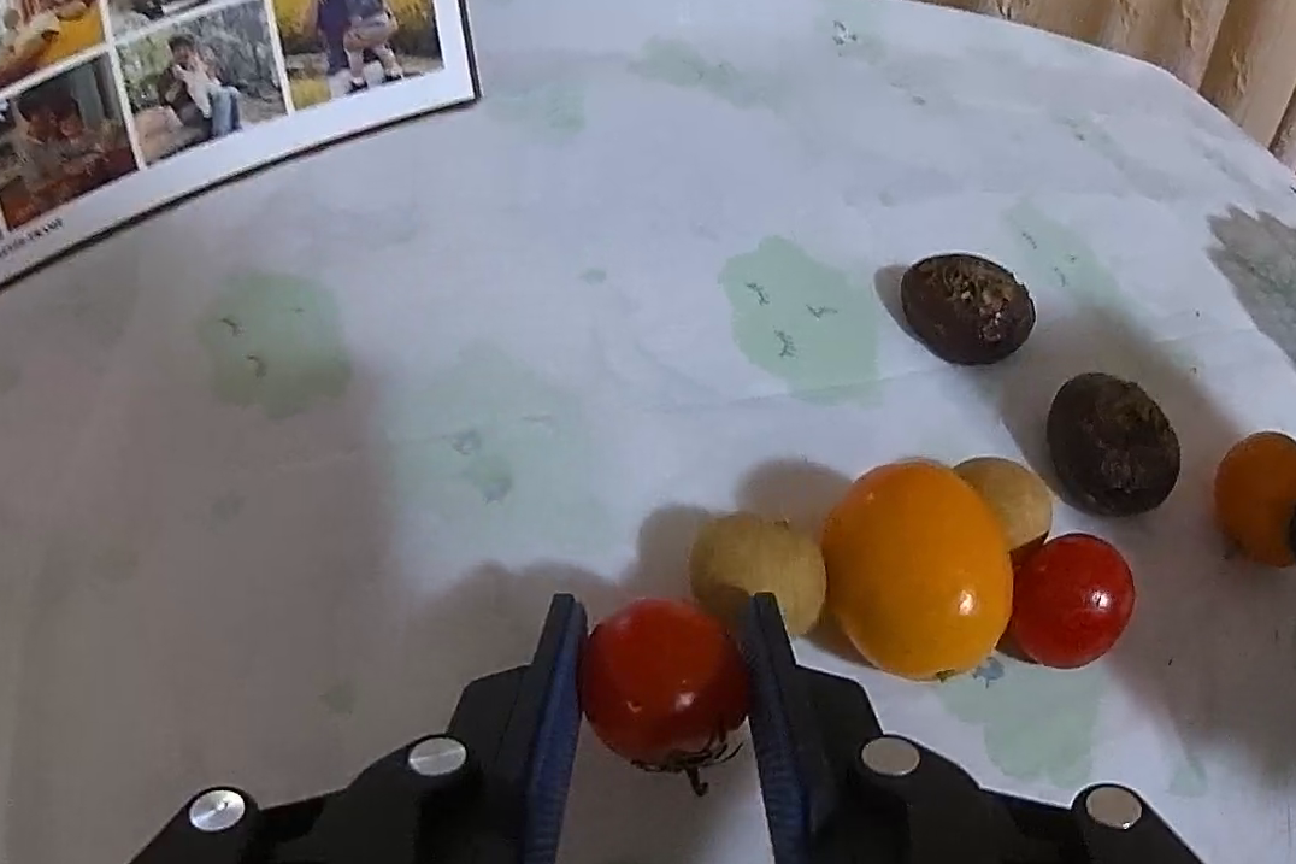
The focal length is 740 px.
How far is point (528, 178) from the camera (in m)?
0.254
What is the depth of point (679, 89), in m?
0.314
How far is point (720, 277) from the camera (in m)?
0.224
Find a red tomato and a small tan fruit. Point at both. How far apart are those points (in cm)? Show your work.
Red tomato: pixel (1076, 586), depth ≈ 13.4 cm
Small tan fruit: pixel (741, 553), depth ≈ 13.4 cm
Offset across the image ≈ 7.2 cm
Depth offset = 13.4 − 13.4 = 0.0 cm
Distance = √(offset across the image² + depth offset²) = √(7.2² + 0.0²) = 7.2 cm
